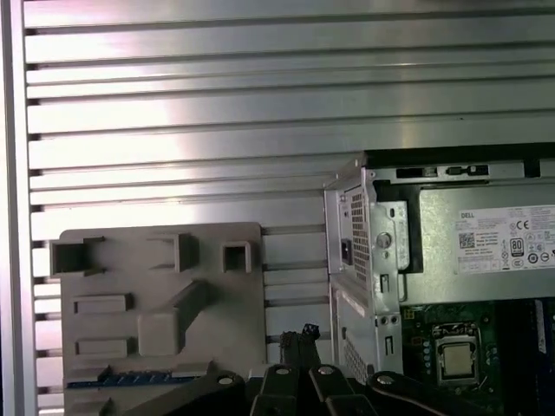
### Checking: how far is pixel (x=506, y=172) from my camera right now?
0.219m

### From the camera's point of view, is pixel (x=392, y=359) or pixel (x=22, y=92) farther away?
Pixel (x=22, y=92)

### I'm trying to tell which is farther from the camera, pixel (x=72, y=335) or pixel (x=489, y=224).
Pixel (x=72, y=335)

### Based on this photo, what's the distance between pixel (x=205, y=185) and pixel (x=506, y=172)?
0.278m

### What's the camera depth reading for pixel (x=346, y=55)?
0.388m

### How far is pixel (x=22, y=92) located from pixel (x=72, y=335)?
0.275m

